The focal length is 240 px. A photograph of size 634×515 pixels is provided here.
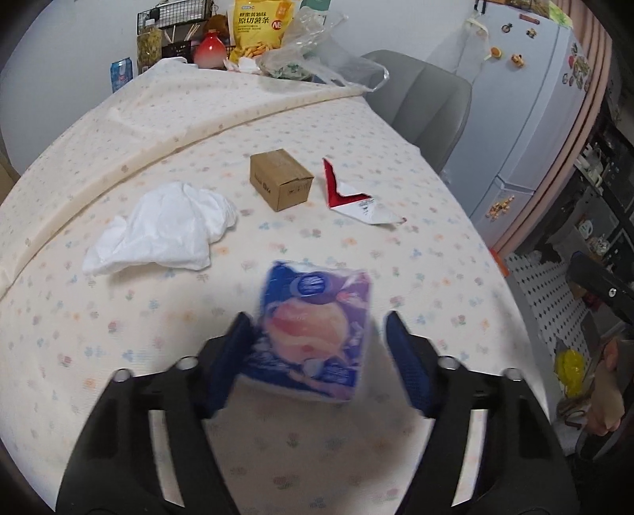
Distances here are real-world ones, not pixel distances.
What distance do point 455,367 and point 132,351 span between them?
0.504ft

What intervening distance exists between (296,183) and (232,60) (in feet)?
2.325

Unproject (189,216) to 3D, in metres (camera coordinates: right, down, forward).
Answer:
(-0.076, -0.022, 0.131)

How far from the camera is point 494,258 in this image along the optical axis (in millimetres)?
1187

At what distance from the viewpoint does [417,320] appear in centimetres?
14.4

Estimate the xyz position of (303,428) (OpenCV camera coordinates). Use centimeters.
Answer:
(-0.6, 8.4, 9.5)

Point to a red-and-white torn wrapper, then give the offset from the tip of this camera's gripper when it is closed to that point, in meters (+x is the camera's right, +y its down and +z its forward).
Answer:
(353, 195), offset (0.031, -0.083, 0.069)

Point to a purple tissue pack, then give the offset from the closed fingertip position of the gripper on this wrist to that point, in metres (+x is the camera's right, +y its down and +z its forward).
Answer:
(313,329), offset (-0.001, -0.003, -0.030)

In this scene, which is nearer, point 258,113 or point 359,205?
point 359,205

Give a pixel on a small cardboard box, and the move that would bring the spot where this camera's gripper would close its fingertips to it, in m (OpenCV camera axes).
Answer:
[280,180], offset (-0.025, -0.087, 0.036)

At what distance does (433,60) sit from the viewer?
0.785 metres

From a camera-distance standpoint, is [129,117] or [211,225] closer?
[211,225]

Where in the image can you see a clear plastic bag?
(317,56)

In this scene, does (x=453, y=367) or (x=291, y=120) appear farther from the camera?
(x=291, y=120)

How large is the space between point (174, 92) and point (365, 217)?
437 millimetres

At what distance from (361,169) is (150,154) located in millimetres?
224

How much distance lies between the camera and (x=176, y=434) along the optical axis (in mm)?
42

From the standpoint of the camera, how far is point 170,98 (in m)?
0.327

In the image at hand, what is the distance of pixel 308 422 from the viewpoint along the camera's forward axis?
97 mm

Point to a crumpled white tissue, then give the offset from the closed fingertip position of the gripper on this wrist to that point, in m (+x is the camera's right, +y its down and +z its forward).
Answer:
(163,225), offset (-0.088, -0.051, -0.012)

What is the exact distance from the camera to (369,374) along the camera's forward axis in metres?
0.118

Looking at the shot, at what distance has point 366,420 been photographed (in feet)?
0.332
